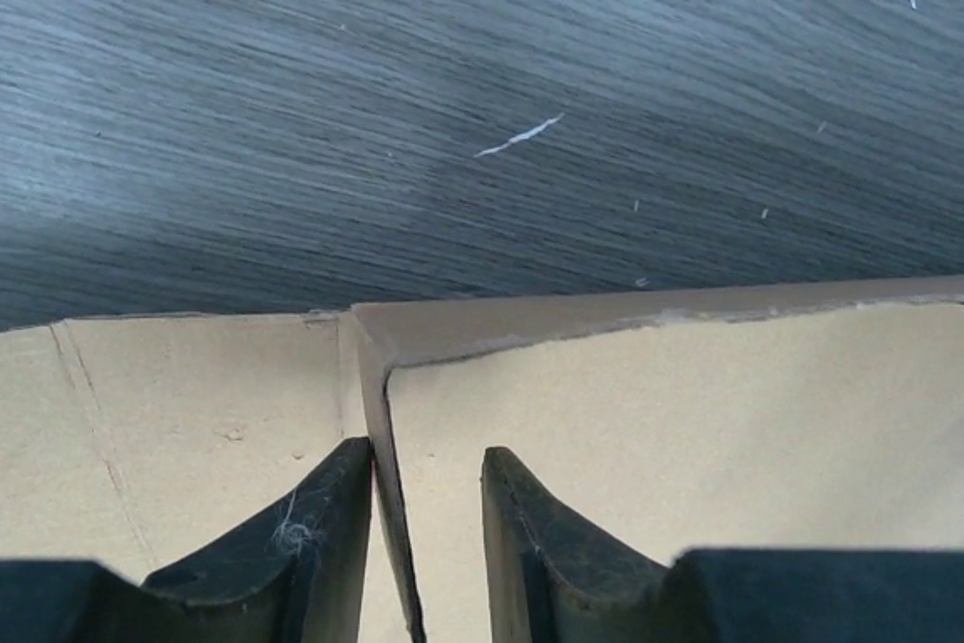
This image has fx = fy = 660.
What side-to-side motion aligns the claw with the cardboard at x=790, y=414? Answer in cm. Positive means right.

13.0

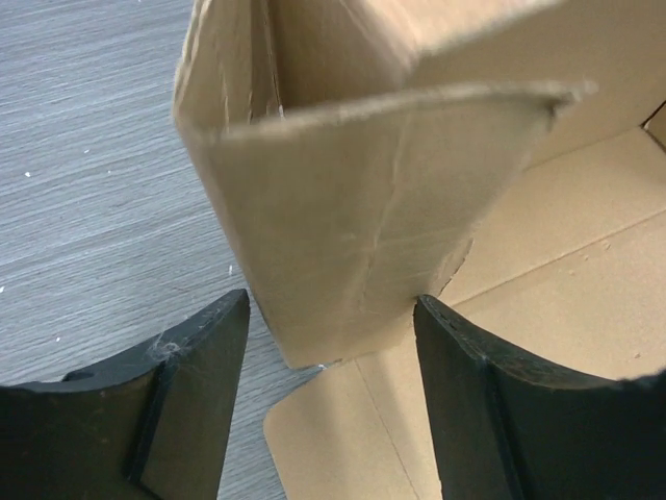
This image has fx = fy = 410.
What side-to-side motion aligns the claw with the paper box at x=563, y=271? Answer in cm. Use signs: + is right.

14.0

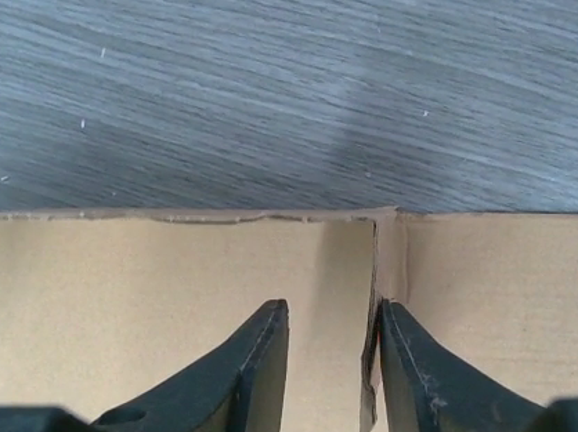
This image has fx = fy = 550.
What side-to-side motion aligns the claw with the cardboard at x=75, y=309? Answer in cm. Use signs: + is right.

-10.4

